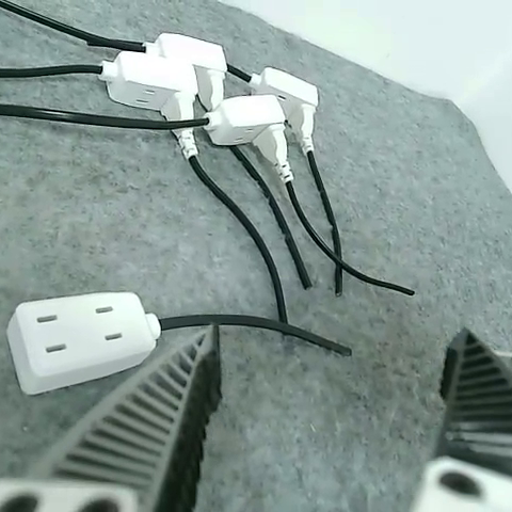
I'd like to know the width of the white corded block @ <81, 338>. -> 3.3 cm
Let me know the length of the white corded block @ <81, 338>. -> 5.7 cm
How far away does the plug @ <204, 56> sit from the point where this was shot? -> 32.6 cm
